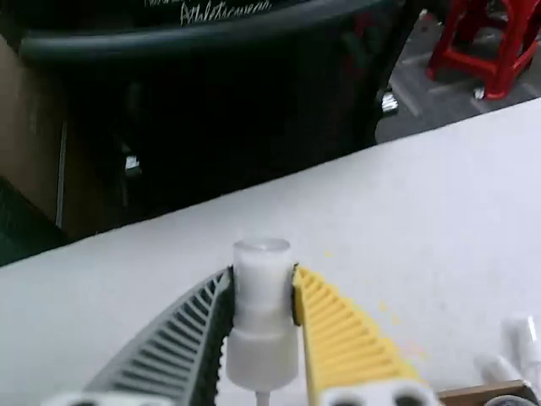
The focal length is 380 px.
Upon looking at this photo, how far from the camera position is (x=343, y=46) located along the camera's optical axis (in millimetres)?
468

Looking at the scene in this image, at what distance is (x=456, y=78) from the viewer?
1727 mm

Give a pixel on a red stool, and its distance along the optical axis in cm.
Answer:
(486, 42), 177.8 cm

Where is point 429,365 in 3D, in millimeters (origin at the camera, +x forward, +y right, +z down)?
(344, 142, 146)

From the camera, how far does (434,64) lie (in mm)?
1757

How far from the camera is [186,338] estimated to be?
0.305 feet

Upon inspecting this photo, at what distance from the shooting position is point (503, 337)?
352 millimetres

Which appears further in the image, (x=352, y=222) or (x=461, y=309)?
(x=352, y=222)

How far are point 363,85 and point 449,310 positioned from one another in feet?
1.12

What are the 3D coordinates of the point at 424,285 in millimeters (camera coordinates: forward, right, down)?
(388, 155, 83)

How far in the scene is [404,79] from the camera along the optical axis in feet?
5.78

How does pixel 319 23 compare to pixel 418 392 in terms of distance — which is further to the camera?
pixel 319 23

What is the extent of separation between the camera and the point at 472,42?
175.8 centimetres

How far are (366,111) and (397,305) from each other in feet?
1.17

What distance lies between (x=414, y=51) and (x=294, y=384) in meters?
1.90

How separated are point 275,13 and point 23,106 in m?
1.04

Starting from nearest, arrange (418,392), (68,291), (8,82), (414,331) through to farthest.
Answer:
(418,392) → (414,331) → (68,291) → (8,82)

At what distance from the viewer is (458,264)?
39.8cm
